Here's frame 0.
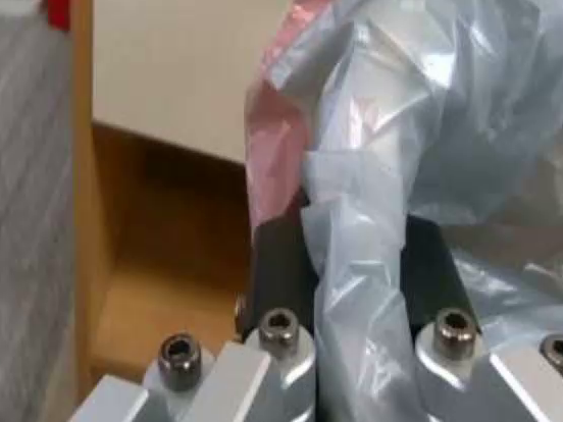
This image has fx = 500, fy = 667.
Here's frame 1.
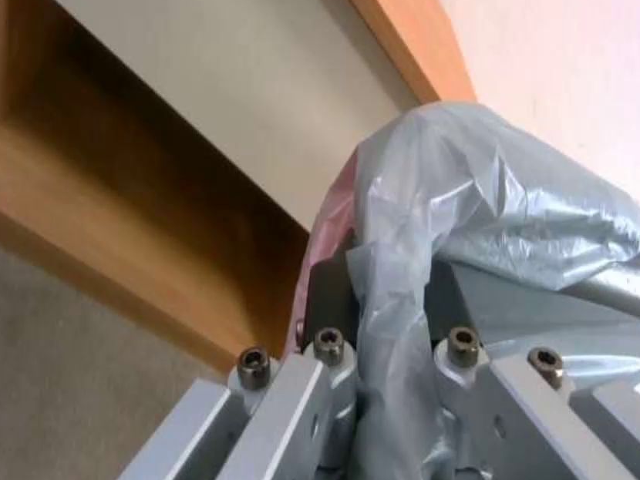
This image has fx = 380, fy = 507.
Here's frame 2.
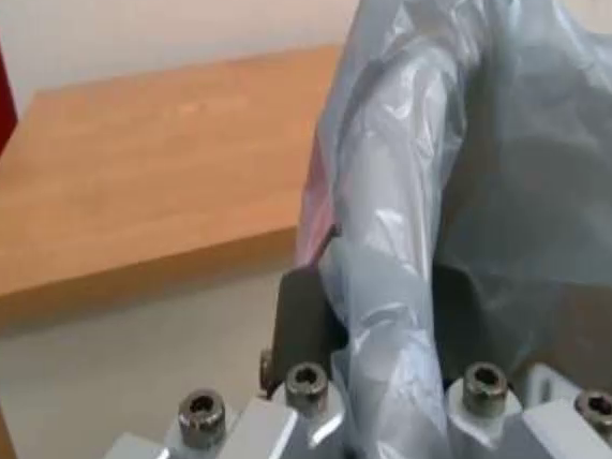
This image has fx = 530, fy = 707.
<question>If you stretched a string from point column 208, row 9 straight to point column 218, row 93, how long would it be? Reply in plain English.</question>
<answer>That's roughly 14 cm.</answer>
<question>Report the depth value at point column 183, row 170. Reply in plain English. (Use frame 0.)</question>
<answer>The camera is 62 cm from point column 183, row 170.</answer>
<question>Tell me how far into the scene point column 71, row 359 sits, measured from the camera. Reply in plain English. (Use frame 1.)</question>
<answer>Maybe 44 cm.</answer>
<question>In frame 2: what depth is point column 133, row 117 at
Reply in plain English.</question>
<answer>Its depth is about 47 cm.</answer>
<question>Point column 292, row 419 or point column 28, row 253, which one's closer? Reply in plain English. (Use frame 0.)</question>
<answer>Point column 292, row 419 is nearer.</answer>
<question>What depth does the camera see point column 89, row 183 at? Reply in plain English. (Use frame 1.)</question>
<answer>Close to 46 cm.</answer>
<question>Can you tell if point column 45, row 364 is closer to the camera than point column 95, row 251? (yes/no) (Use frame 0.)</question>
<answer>no</answer>
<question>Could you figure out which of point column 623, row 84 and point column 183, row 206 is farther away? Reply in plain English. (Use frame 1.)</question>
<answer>Point column 623, row 84, by depth.</answer>
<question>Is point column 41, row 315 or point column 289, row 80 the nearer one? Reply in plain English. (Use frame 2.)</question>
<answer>Looks like point column 41, row 315.</answer>
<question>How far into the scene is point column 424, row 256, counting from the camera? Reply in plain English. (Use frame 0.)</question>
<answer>I'd estimate 11 cm.</answer>
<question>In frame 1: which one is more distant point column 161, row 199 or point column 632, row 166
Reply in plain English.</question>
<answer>Point column 632, row 166 is farther.</answer>
